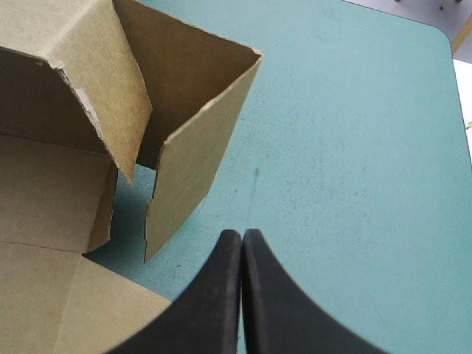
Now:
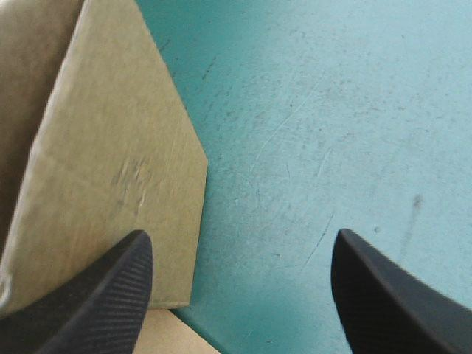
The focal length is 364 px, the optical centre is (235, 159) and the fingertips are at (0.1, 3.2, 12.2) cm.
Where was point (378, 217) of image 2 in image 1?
[236, 183]
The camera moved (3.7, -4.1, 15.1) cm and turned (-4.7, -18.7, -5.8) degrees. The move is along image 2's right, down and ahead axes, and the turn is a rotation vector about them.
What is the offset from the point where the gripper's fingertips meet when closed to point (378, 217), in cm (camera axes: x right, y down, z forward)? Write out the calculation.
Match in image 1: (236, 183)
Lens distortion: small
With the camera's turn undone = (236, 183) rotated by (4.7, 18.7, 5.8) degrees = (358, 160)
Disparity in y = 160 − 217 = -57 px
Pixels from centre = 160 − 159 = 1 px
Depth = (focal length × move down − pixels from centre × move ahead) ÷ disparity = (364 × (-4.1) − 1 × 15.1) ÷ (-57) = (-1492.4 − 15.1) ÷ (-57) = -1507.5 ÷ (-57) = 26.4 cm
Right of the camera = (x − centre x) × depth ÷ focal length = (378 − 235) × 26.4 ÷ 364 = 10.4 cm
Down from the camera = (y − centre y) × depth ÷ focal length = (217 − 159) × 26.4 ÷ 364 = 4.2 cm
From the fingertips = (right, down, depth) − fingertips = (10.4, 4.2, 26.4) − (0.1, 3.2, 12.2) = (10.3, 1.0, 14.2) cm
Between the fingers? no
